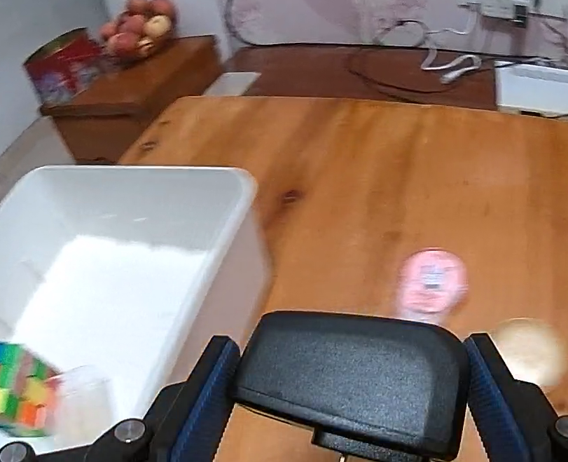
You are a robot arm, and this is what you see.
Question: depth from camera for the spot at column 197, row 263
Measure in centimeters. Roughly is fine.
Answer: About 35 centimeters

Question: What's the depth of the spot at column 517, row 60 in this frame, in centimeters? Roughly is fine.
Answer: About 102 centimeters

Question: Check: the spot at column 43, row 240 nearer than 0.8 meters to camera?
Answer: Yes

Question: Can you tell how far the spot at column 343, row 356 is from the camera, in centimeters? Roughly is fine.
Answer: About 10 centimeters

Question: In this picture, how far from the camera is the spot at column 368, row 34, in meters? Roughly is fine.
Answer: About 1.20 meters

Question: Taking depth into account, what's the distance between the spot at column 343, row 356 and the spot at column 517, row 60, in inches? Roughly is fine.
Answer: About 48 inches

